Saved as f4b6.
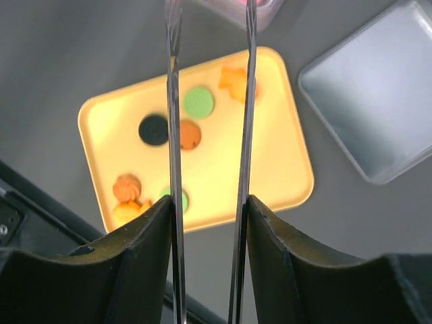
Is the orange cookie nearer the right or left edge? Left
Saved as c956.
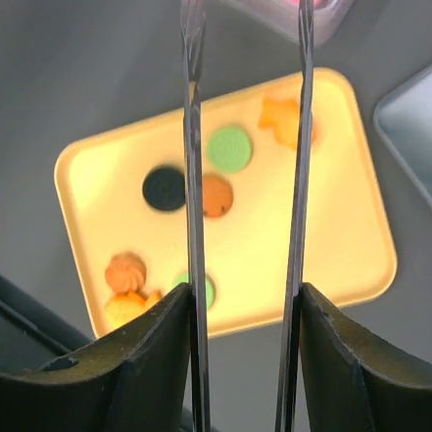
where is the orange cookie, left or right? Left
